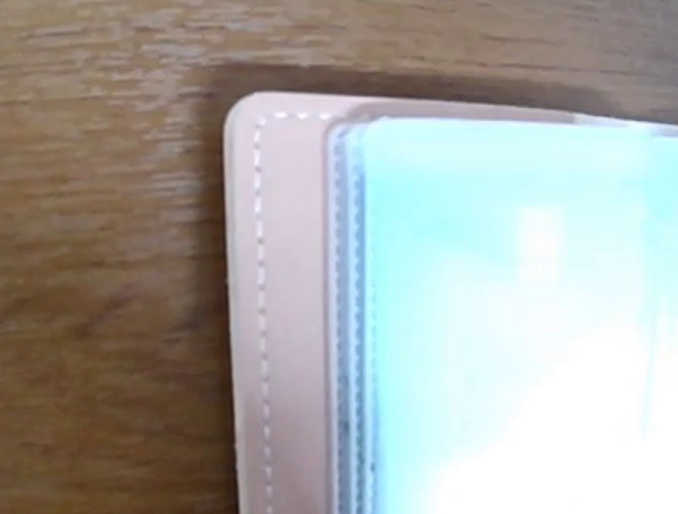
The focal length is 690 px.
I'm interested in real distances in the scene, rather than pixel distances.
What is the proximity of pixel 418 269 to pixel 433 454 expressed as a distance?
2.6 centimetres

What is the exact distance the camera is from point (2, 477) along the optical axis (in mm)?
78

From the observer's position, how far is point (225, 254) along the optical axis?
88 millimetres

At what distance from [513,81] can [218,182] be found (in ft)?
0.164

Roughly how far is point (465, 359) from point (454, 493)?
0.020 meters

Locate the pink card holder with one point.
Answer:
(562, 357)

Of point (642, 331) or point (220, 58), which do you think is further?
point (642, 331)

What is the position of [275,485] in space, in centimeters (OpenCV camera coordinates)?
(-0.8, 3.0, 8.7)

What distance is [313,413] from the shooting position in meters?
0.088

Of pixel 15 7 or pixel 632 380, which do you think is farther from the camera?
pixel 632 380

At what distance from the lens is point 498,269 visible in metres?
0.096

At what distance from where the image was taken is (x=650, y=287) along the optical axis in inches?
4.34

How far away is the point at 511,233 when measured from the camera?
0.097 meters

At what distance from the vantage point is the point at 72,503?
0.081 m

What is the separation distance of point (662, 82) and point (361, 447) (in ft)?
0.290

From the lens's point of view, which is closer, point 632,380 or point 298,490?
point 298,490

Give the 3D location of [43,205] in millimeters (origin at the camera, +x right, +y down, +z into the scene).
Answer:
(-36, -6, 79)

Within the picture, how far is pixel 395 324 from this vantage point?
9.1cm
